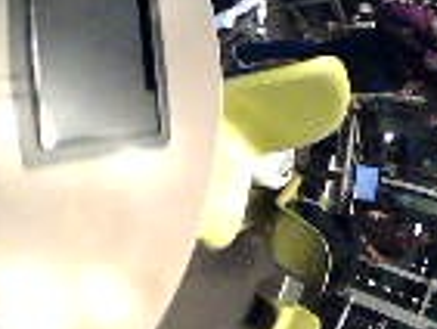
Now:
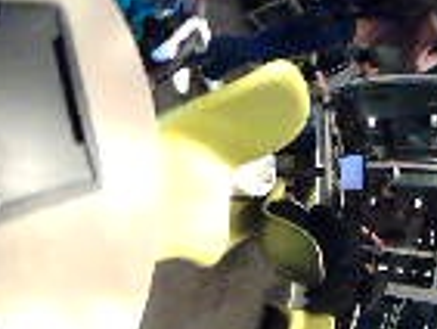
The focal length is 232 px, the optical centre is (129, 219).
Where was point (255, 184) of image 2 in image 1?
[273, 176]
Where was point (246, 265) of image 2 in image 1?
[246, 252]
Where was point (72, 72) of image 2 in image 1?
[151, 15]
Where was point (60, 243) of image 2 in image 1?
[112, 199]
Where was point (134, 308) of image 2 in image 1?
[167, 287]
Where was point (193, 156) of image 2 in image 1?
[223, 135]
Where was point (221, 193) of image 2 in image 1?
[244, 179]
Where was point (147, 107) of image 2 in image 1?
[216, 71]
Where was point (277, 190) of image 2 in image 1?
[292, 186]
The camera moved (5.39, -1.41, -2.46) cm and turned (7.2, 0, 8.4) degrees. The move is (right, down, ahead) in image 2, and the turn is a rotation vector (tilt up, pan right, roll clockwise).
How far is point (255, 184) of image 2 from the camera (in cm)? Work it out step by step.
Same point in image 1: (273, 176)
Lens distortion: too large to triangulate
Depth by eye: about 129.9 cm
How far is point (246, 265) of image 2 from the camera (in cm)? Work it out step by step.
Same point in image 1: (246, 252)
Lens distortion: too large to triangulate
Depth by eye: about 193.7 cm
